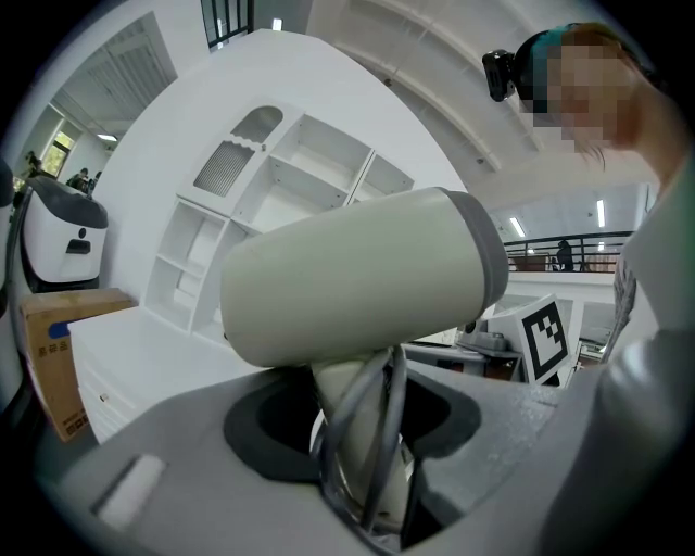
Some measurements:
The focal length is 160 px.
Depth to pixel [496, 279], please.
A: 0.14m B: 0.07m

B

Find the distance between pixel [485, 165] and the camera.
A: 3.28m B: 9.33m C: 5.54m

A

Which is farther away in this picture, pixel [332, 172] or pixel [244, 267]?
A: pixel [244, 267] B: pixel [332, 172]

B

